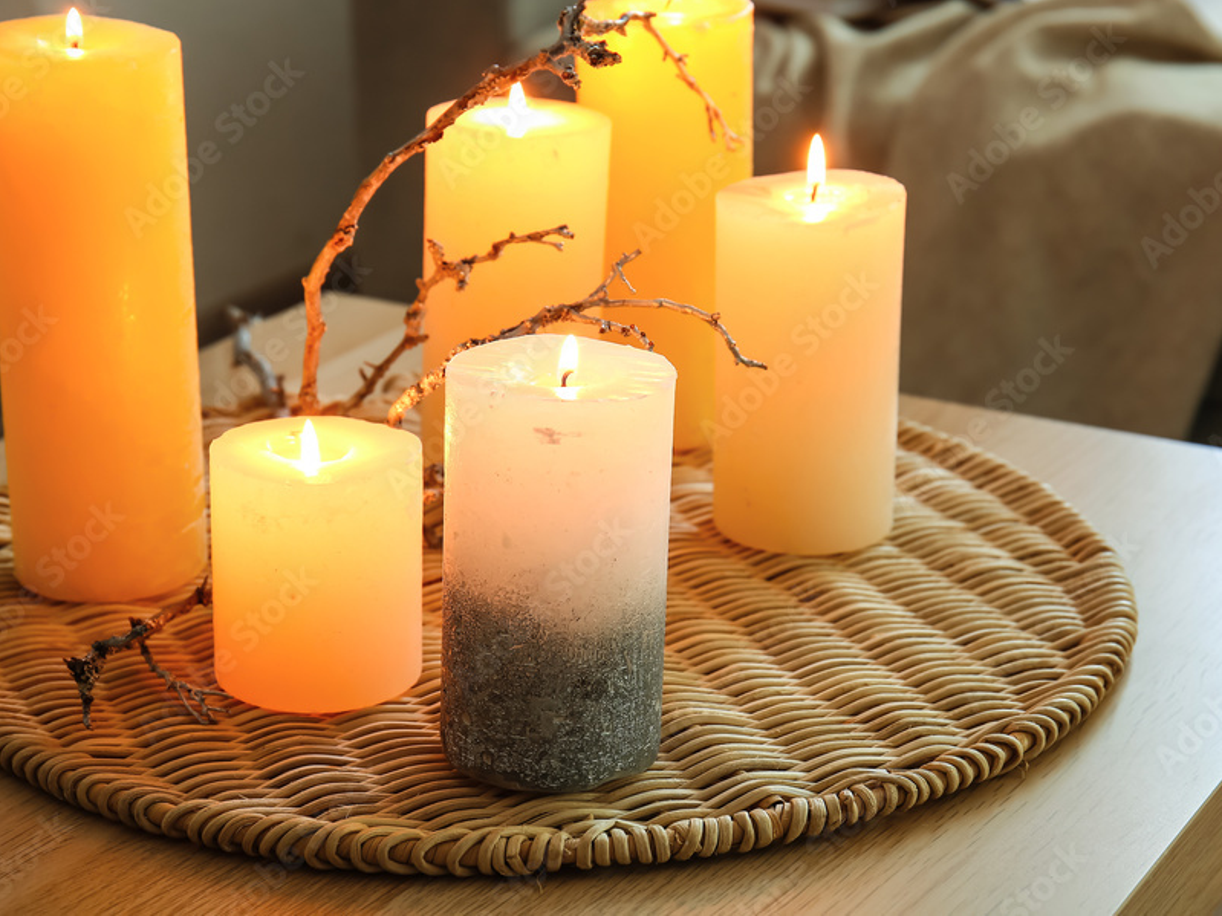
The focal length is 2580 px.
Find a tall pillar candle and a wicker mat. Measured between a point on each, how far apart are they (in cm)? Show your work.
Tall pillar candle: at (92, 305), depth ≈ 84.3 cm
Wicker mat: at (741, 688), depth ≈ 83.0 cm
Offset in the image plane ≈ 24.5 cm
Depth offset = 84.3 − 83.0 = 1.3 cm
Total distance = √(offset in the image plane² + depth offset²) = √(24.5² + 1.3²) = 24.5 cm
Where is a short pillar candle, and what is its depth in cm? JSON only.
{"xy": [554, 561], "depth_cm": 74.3}
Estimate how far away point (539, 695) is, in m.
0.751
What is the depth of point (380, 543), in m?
0.797
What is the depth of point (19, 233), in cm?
83.4
